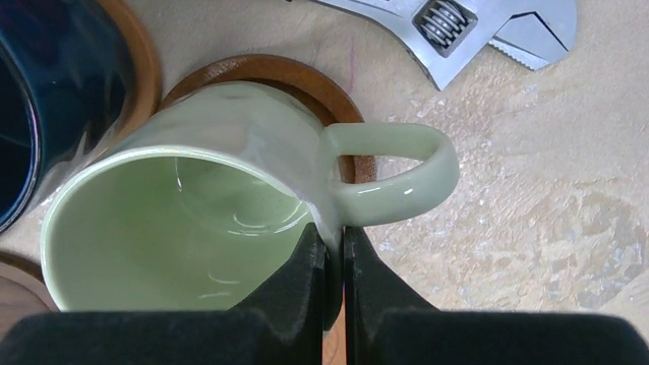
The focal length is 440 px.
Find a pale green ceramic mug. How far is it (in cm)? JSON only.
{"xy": [177, 219], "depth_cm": 17.6}
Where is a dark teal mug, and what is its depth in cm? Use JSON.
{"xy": [18, 66], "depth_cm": 11.5}
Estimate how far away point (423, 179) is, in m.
0.131
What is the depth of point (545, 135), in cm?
21.9
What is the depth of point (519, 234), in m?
0.239
